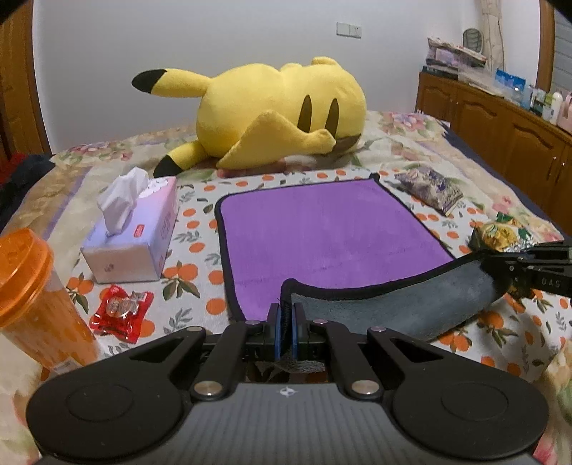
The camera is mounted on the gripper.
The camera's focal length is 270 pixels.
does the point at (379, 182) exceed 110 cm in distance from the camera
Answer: nope
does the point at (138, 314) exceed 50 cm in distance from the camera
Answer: nope
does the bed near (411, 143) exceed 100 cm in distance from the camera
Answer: nope
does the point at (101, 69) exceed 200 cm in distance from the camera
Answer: nope
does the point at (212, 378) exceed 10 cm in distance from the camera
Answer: nope
